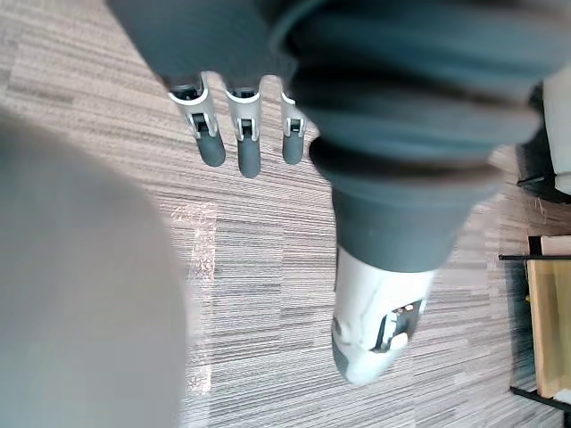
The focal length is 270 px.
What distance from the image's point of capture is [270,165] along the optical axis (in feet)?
2.229

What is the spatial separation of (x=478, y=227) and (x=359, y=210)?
50.91 inches

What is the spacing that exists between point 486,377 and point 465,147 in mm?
1395

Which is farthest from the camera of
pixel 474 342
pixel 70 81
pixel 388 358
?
pixel 474 342

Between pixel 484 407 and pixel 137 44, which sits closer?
pixel 137 44

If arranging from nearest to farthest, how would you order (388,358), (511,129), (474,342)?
(511,129)
(388,358)
(474,342)

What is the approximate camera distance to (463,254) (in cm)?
104.6

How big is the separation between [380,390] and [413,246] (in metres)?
0.915

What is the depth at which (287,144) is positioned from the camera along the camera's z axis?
16.7 cm

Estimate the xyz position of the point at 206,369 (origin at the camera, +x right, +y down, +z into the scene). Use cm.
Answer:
(-18.2, 31.6, 56.9)

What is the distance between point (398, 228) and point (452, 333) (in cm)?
114.6

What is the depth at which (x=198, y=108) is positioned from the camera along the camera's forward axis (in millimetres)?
127

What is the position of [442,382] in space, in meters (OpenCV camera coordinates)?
(0.516, 0.558, 0.926)

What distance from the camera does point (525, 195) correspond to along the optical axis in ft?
4.468

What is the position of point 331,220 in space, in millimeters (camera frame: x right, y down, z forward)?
(109, -1, 756)

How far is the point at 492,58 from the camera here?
4.4cm

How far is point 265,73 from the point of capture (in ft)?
0.244

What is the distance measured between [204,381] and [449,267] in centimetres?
89.1

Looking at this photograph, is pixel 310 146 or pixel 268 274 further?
pixel 268 274

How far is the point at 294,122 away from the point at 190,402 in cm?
61.9

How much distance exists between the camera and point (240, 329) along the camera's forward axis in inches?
24.08

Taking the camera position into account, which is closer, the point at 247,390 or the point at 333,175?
the point at 333,175

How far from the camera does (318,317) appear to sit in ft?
2.339
